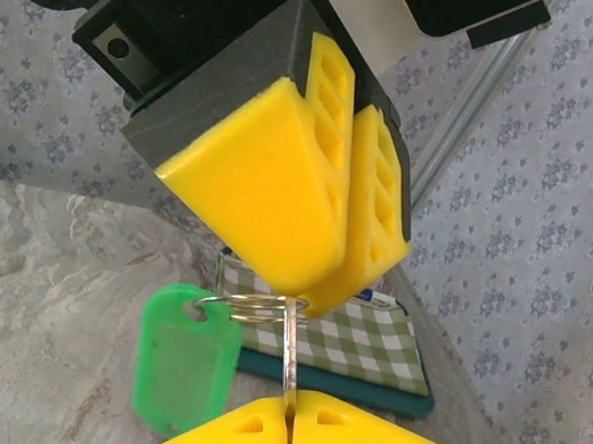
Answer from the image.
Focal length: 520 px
Can you tell how far the point at (195, 111) is from the camera?
11.4 cm or so.

What's the depth to the point at (488, 408)?
73.5 cm from the camera.

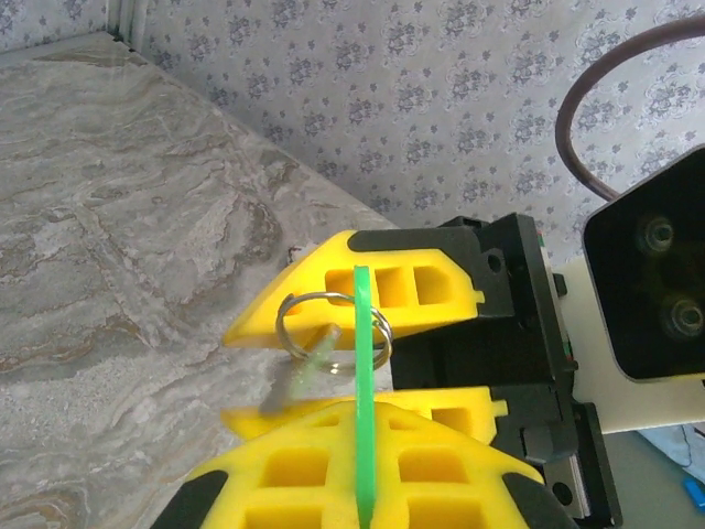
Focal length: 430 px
Can you tell how far the point at (531, 117) is from the camera?
63.0 cm or so.

What's the depth to the point at (159, 453)?
36.1 cm from the camera.

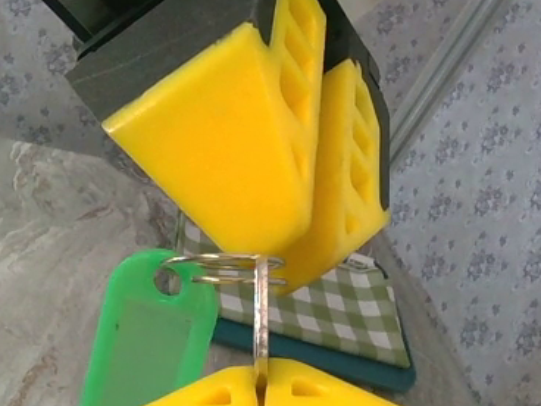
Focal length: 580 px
Can you tell how far the point at (150, 116) is from the camera?
10.2 cm or so.

What's the depth to the point at (109, 122)?
10.5 cm from the camera.

